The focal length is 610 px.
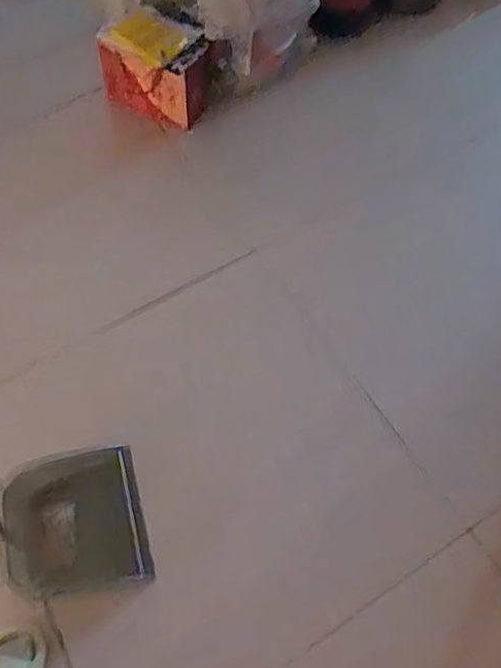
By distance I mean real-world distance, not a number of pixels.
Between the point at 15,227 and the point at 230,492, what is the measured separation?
3.158 ft

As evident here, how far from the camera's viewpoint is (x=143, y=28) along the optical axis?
1.47m

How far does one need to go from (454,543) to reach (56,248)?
4.088 ft

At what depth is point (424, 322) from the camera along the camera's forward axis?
83.01 inches

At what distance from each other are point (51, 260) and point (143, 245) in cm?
27.1

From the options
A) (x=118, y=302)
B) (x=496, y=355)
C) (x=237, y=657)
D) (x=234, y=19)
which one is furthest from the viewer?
(x=496, y=355)

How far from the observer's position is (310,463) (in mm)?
1464

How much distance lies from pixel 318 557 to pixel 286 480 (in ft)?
0.60

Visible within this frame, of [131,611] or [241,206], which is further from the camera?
[241,206]

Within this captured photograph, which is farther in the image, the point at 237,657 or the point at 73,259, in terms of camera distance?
the point at 73,259

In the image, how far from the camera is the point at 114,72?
1589 mm

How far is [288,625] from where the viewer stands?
1246 mm

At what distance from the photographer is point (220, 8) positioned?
1.49 meters

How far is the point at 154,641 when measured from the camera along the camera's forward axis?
121.7 cm

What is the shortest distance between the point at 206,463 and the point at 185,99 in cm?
98.8

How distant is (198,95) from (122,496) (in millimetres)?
1091

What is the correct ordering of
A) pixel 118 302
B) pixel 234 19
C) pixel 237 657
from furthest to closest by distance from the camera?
1. pixel 118 302
2. pixel 234 19
3. pixel 237 657

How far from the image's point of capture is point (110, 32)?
4.912 ft

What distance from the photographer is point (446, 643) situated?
1.27 metres

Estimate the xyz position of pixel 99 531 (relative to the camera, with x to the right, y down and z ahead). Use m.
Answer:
(-0.303, 0.387, 1.245)

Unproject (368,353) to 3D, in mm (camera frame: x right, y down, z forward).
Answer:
(396, 56, 2130)

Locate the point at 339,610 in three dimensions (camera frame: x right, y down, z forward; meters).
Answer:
(0.165, 0.520, 1.255)
